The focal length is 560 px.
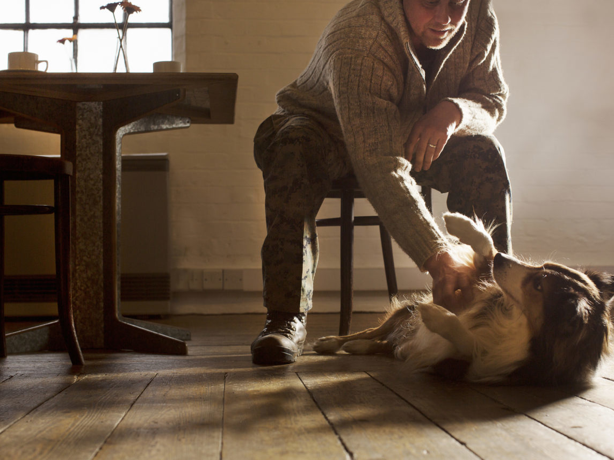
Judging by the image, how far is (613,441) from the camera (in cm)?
80

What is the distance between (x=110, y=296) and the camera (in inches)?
71.2

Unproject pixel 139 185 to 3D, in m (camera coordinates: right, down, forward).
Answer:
(-0.87, -0.23, 2.94)

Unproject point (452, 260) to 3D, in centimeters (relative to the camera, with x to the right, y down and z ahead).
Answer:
(32, 7, 124)

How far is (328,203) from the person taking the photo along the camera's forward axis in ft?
10.9

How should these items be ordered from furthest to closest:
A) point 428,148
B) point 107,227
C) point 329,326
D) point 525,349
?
point 329,326 > point 107,227 > point 428,148 > point 525,349

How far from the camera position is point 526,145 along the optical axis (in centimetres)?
342

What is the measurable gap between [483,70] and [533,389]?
1030 millimetres

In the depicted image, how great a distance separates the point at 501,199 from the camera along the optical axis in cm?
157

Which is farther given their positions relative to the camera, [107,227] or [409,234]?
[107,227]

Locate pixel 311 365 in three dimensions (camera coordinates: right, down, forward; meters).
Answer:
(0.01, 0.34, 1.40)

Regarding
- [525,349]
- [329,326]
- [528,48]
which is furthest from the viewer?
[528,48]

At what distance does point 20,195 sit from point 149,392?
2097mm

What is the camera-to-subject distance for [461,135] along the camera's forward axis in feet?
5.43

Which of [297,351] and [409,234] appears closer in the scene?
[409,234]

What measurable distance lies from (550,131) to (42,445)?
3344 mm

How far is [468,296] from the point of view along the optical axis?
128 cm

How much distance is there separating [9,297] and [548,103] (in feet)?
10.5

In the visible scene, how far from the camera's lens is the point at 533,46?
133 inches

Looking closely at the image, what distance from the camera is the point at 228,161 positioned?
10.8 ft

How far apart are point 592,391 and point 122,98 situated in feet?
5.07

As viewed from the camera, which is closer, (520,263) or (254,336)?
(520,263)

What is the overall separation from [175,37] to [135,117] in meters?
1.78
